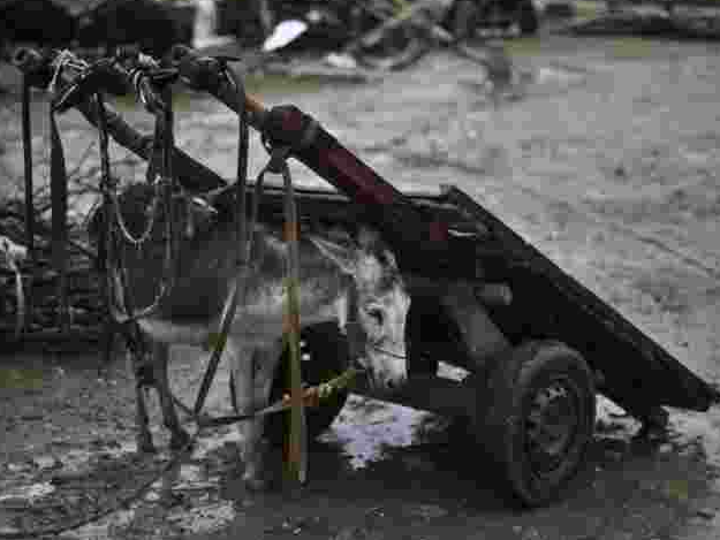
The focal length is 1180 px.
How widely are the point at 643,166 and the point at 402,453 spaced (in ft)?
24.1

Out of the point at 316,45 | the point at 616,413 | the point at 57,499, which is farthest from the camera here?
the point at 316,45

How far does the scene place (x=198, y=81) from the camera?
392cm

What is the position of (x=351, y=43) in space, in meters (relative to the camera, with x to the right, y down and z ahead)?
(-0.15, -4.23, 22.07)

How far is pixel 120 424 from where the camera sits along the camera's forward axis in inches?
235

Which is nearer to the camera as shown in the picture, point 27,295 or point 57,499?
point 57,499

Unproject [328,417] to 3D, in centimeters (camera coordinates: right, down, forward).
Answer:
(-15, 70, 564)

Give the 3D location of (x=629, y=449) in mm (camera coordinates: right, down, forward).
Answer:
(1271, 847, 5570)

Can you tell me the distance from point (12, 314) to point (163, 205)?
109 inches

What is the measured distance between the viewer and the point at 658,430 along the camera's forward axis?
18.5 ft

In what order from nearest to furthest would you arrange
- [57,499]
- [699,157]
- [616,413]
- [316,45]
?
[57,499]
[616,413]
[699,157]
[316,45]

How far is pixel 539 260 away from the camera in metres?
4.80

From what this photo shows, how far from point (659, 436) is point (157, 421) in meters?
2.46

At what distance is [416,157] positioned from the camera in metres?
12.8

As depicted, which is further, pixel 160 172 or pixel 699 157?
pixel 699 157

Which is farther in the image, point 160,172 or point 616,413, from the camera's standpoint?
point 616,413

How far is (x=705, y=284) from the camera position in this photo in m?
8.17

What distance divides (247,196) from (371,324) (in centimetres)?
69

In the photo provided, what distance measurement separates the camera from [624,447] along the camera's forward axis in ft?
18.4

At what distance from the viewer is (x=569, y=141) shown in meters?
13.6

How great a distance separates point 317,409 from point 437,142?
27.6 ft

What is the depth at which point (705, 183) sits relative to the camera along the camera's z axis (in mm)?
11262

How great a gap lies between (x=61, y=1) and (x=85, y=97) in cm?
1782
